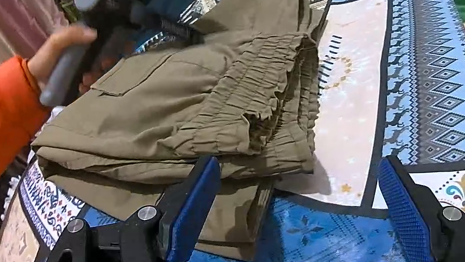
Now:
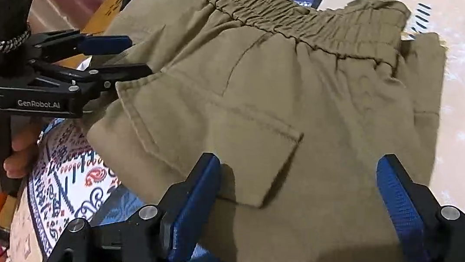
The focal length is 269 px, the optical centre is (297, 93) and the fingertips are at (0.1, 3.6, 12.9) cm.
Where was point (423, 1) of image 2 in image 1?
[336, 33]
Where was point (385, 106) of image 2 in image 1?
[303, 110]
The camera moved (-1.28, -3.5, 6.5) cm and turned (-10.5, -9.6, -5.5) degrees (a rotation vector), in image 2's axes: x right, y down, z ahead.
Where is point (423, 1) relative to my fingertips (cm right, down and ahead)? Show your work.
Same point in image 1: (336, 33)
Lens distortion: too large to triangulate
Estimated depth ≈ 23.6 cm
Right of the camera ≈ 12.6 cm
Down from the camera ≈ -9.2 cm
Offset = (right, down, depth) - fingertips = (12.6, -9.2, 23.6) - (0.1, 3.6, 12.9) = (12.5, -12.8, 10.7) cm
Between the fingers? no
